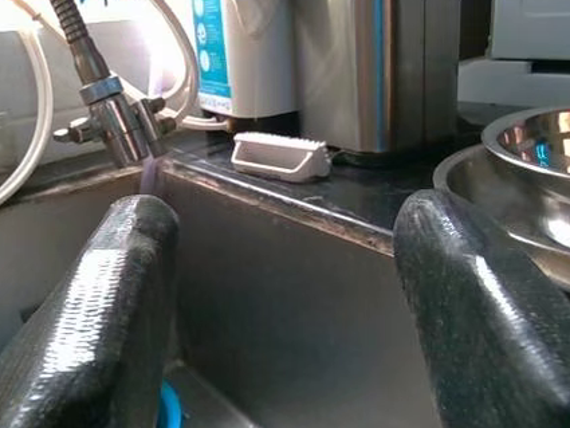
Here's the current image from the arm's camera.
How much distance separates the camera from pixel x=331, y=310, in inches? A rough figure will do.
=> 13in.
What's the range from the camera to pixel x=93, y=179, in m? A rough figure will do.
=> 0.45m.
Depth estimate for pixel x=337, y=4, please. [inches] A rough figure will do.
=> 15in.
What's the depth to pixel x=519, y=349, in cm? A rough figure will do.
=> 6cm.
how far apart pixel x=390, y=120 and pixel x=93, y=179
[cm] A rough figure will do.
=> 25cm.
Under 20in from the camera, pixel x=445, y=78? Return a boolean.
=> True
